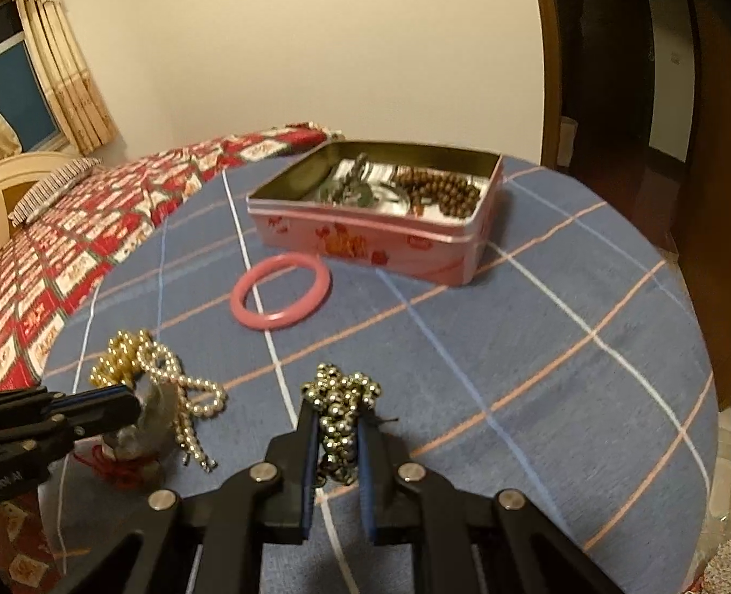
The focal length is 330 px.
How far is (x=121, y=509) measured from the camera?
4.77 inches

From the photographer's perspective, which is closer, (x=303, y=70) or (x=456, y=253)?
(x=456, y=253)

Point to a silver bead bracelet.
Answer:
(342,403)

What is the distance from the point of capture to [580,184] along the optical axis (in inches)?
11.38

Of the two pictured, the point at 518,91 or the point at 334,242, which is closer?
the point at 334,242

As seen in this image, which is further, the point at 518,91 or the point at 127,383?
the point at 518,91

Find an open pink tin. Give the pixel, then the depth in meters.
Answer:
(370, 233), 0.222 meters

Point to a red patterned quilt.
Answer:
[98, 217]

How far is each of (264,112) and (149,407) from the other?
1798mm

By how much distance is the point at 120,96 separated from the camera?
1470 mm

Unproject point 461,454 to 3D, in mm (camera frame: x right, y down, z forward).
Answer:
(47, 72, 137)

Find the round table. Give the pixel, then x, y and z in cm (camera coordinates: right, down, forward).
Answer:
(556,336), at (11.7, 2.1, 17.5)

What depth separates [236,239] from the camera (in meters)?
0.31

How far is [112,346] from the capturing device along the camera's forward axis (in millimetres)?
219

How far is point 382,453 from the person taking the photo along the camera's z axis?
84 mm

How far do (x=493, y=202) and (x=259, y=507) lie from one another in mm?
261

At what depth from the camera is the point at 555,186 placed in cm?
28.9

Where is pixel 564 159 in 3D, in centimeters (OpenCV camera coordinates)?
(120.5, -84.0, 159.0)

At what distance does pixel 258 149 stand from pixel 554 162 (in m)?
1.20

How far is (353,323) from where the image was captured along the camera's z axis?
8.20 inches

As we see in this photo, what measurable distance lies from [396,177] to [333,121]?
4.525ft

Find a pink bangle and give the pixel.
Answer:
(280,293)
